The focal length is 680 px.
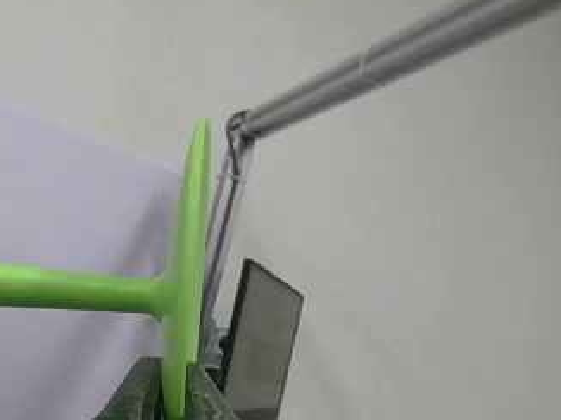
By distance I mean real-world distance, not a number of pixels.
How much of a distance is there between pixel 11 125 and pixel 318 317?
0.596 m

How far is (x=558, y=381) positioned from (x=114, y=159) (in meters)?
1.069

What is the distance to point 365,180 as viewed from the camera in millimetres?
1284

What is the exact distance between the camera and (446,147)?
4.654 ft

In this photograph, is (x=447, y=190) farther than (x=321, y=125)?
Yes

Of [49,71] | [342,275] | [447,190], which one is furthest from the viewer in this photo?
[447,190]

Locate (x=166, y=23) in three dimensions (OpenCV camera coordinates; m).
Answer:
(-0.186, -0.298, 1.109)

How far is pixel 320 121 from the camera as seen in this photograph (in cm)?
124.7

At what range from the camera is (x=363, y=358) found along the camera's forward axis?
121.9 centimetres

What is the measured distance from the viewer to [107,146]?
99.6 cm

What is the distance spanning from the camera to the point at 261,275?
850 mm

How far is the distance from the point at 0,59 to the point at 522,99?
111.0 cm

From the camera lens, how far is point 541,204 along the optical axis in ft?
5.104

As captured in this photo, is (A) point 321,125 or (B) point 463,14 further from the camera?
(A) point 321,125

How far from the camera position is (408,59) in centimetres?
63.9

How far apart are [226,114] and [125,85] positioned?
0.181 meters

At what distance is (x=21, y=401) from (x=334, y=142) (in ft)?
2.320

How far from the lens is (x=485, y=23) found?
570mm

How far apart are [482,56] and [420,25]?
3.126 ft

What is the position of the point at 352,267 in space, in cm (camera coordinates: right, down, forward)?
(12.6, 10.4, 123.5)

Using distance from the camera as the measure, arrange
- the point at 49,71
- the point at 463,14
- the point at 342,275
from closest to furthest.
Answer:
1. the point at 463,14
2. the point at 49,71
3. the point at 342,275

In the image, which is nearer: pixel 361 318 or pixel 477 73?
pixel 361 318

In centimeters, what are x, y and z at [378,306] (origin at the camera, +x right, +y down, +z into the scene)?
(17.6, 17.8, 125.6)
